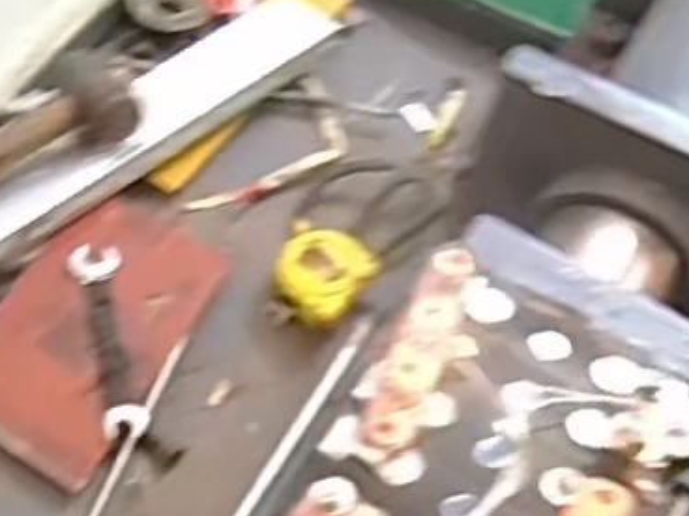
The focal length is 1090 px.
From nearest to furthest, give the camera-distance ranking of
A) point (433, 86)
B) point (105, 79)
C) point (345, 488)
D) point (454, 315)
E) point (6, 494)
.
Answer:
1. point (345, 488)
2. point (454, 315)
3. point (6, 494)
4. point (105, 79)
5. point (433, 86)

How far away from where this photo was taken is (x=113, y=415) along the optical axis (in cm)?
77.5

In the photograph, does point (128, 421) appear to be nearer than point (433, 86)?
Yes

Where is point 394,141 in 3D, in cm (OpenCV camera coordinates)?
(4.2, -10.3, 96.9)

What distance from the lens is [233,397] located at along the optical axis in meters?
0.827

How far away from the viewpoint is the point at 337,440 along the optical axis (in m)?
0.492

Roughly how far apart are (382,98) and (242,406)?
12.85 inches

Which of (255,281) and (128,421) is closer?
(128,421)

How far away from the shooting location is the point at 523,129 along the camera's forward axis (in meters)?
0.698

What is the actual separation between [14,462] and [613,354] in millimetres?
438

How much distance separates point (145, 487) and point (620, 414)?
1.274ft

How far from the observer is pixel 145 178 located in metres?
0.884

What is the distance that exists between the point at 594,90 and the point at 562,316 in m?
0.168

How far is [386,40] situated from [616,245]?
1.374ft

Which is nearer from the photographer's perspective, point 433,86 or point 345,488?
point 345,488

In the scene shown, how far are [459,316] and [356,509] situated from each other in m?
0.107

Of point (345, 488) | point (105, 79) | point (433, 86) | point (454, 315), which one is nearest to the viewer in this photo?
point (345, 488)

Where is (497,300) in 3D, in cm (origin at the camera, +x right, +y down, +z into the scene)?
(6.9, 1.9, 52.9)

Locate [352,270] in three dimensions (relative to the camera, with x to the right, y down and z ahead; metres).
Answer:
(0.005, 0.009, 0.846)

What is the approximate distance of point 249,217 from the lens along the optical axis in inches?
35.01

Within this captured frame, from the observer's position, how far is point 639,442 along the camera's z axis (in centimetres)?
49.4

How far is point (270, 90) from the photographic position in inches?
37.73

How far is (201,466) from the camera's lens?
0.796 meters
